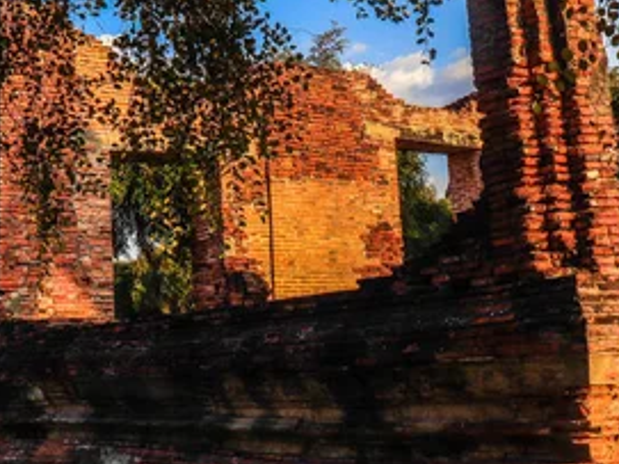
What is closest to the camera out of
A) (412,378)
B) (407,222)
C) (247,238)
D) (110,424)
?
(412,378)

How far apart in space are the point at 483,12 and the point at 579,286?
6.37ft

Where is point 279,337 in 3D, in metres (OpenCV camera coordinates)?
(-0.20, 0.67, 6.54)

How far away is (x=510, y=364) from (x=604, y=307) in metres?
0.56

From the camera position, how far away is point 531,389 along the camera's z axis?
5391 millimetres

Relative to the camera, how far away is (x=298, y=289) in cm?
1344

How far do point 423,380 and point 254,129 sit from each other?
83.7 inches

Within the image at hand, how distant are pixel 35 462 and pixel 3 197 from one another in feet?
9.08

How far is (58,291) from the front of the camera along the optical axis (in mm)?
10453

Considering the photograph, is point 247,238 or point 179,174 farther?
point 247,238

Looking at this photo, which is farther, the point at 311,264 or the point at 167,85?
the point at 311,264

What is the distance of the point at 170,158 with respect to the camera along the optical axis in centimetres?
681

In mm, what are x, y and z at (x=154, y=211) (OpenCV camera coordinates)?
(-1090, -144, 7027)

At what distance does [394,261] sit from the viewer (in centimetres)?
1434

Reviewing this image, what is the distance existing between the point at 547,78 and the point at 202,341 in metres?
3.19

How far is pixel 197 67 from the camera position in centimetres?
591

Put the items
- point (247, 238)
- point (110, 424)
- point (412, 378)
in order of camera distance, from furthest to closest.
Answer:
point (247, 238) → point (110, 424) → point (412, 378)

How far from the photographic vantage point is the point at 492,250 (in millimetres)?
5939

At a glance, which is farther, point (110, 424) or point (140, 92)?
point (110, 424)

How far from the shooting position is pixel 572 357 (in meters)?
5.20

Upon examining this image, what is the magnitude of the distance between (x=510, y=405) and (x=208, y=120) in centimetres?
251

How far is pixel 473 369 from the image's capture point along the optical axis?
18.3ft

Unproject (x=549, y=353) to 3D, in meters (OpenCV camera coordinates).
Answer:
(1.20, 0.61, 5.27)
